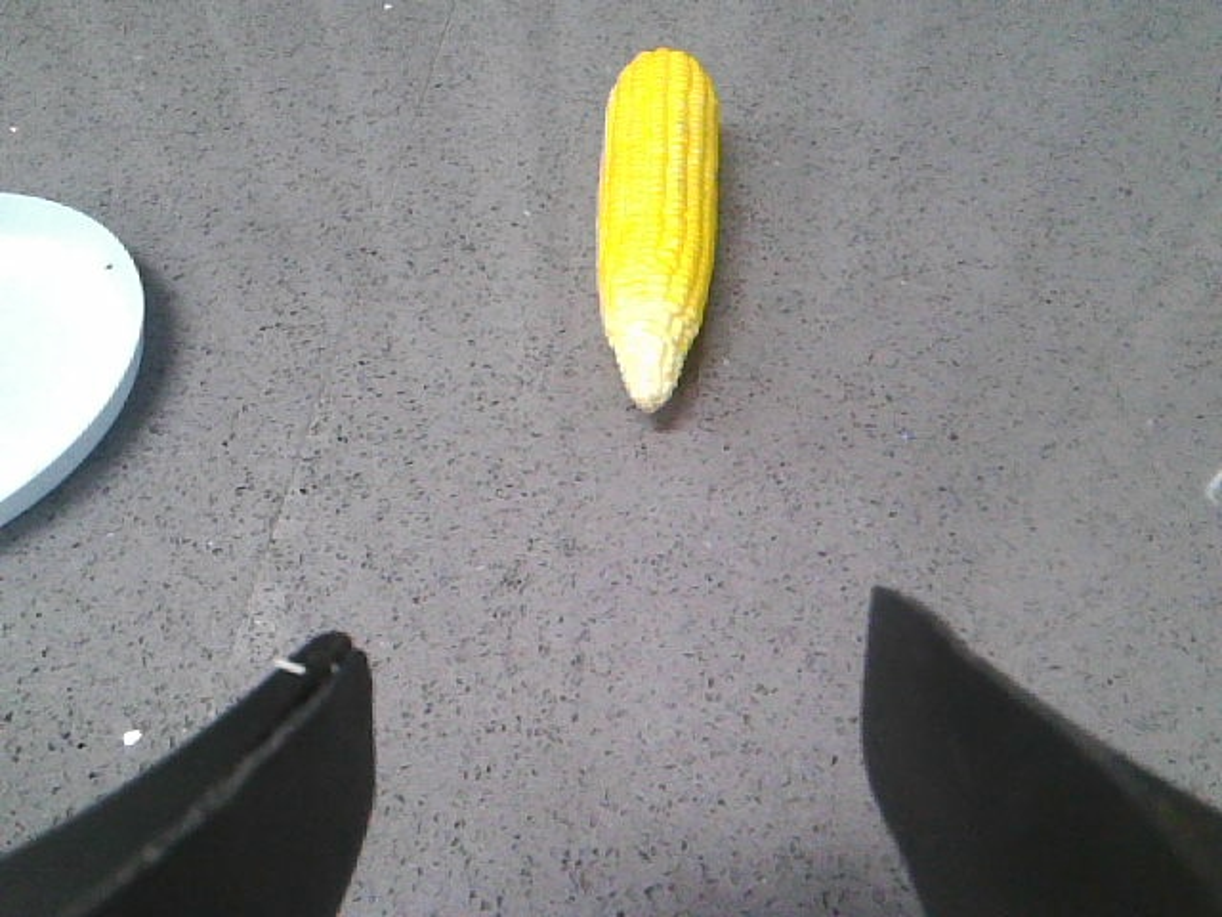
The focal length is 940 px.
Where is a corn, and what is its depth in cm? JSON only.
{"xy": [659, 142], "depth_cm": 37.5}
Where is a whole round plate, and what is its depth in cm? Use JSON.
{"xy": [69, 281], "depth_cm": 38.4}
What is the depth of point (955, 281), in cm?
39.2
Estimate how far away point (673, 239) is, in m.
0.347
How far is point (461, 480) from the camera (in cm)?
33.3
